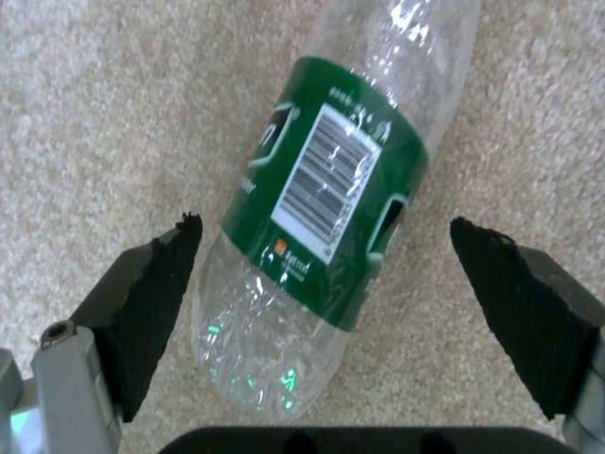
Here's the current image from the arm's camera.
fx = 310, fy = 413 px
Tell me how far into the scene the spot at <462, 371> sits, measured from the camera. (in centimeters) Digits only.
16.0
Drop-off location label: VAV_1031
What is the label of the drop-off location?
The drop-off location label is VAV_1031.
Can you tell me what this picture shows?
A clear plastic bottle with a green label and a barcode lies on a speckled beige surface between two black gripper fingers.
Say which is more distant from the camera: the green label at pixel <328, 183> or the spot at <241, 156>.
spot at <241, 156>
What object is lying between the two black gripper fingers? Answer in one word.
Bottle
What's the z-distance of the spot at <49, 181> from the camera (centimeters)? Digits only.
16.6
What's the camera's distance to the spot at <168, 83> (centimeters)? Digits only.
15.7
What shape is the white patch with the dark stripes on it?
The white patch is a rectangle.
